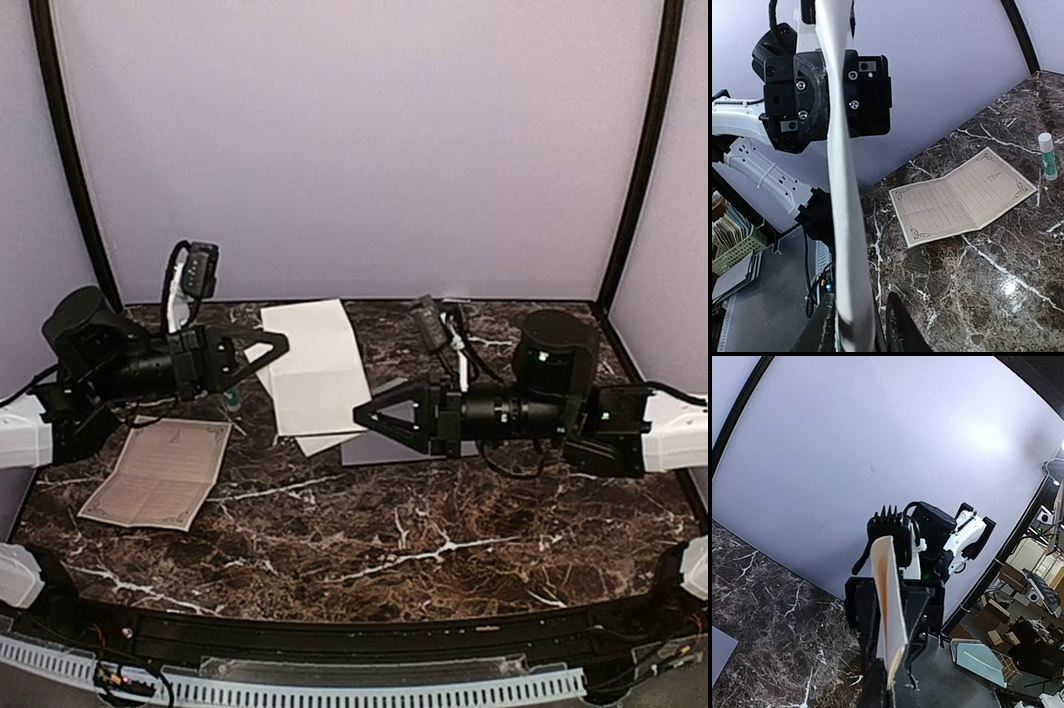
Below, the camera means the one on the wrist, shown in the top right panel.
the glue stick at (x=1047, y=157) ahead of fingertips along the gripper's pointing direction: 25.7 cm
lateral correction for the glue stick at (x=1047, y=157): right
